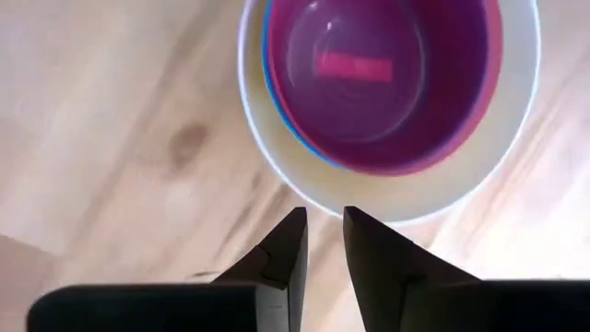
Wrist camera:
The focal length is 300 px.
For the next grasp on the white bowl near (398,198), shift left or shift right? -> right
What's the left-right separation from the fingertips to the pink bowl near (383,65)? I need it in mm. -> right by 42
